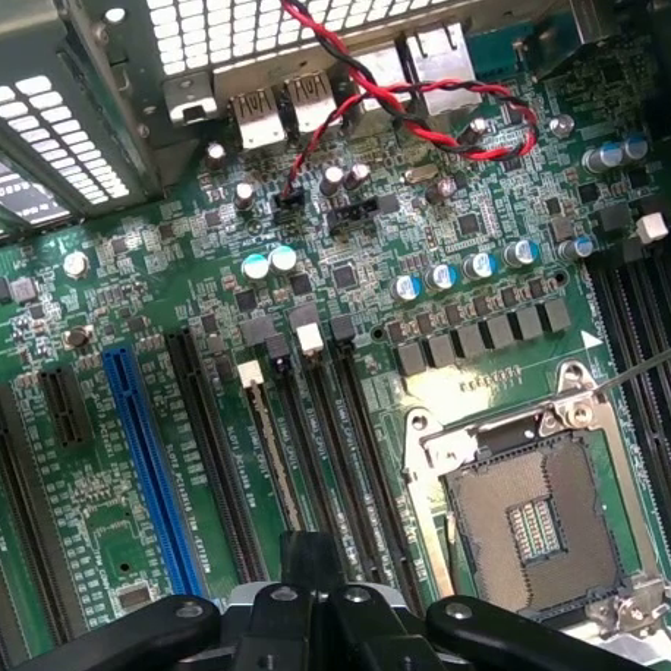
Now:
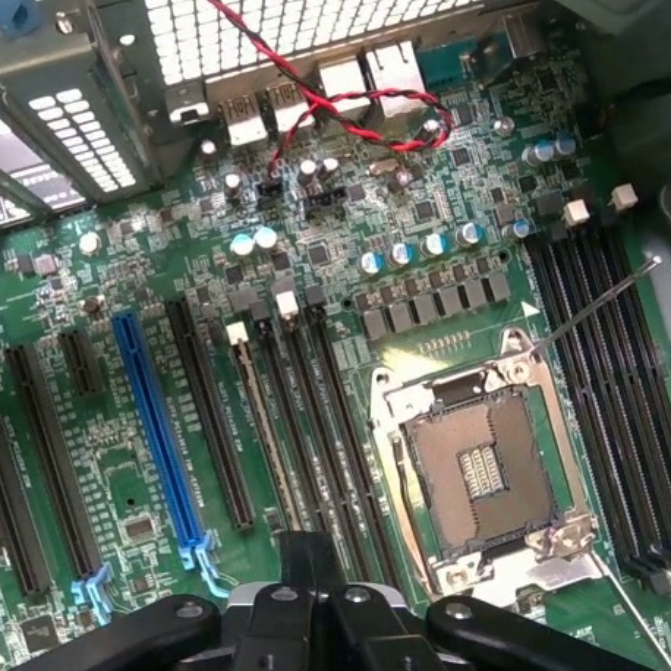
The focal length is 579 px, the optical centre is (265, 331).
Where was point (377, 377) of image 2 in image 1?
[413, 420]
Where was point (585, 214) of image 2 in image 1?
[663, 230]
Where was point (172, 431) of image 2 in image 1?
[173, 484]
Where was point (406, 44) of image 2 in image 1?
[455, 27]
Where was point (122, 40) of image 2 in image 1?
[108, 15]
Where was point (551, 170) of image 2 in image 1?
[616, 177]
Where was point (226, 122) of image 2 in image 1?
[237, 121]
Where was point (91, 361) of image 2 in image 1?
[77, 403]
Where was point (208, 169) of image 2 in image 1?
[216, 176]
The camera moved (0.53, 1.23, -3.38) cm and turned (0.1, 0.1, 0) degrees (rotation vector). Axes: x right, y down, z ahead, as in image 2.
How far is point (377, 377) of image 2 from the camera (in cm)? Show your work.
Same point in image 1: (413, 420)
Lens distortion: small
With the camera's turn undone = (413, 420) rotated by (-0.1, -0.1, 0) degrees = (412, 421)
Parallax in y = 421 − 377 = 44 px
Pixels from centre = 421 − 331 = 90 px
Depth = (focal length × move down − pixels from centre × move ahead) / parallax = (579 × 1.23 − 90 × (-3.38)) / 44 = (712.17 − (-304.2)) / 44 = 1016.37 / 44 = 23.1 cm
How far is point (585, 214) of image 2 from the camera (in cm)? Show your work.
Same point in image 1: (663, 230)
Lens distortion: small
With the camera's turn undone = (663, 230) rotated by (-0.1, -0.1, 0) degrees = (661, 231)
Parallax in x = 661 − 585 = 76 px
Pixels from centre = 661 − 265 = 396 px
Depth = (focal length × move right − pixels from centre × move ahead) / parallax = (579 × 0.53 − 396 × (-3.38)) / 76 = (306.87 − (-1338.48)) / 76 = 1645.35 / 76 = 21.6 cm
